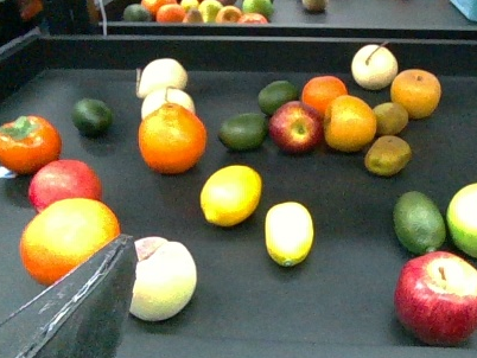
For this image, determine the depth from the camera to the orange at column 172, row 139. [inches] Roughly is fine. 26 inches
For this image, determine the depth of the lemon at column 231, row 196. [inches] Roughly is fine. 23 inches
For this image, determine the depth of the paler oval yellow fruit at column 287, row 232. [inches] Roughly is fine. 21 inches
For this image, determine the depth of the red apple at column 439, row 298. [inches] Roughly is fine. 16 inches
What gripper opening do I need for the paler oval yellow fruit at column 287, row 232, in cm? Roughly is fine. 6 centimetres
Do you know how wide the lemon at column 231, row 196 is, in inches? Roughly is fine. 3 inches
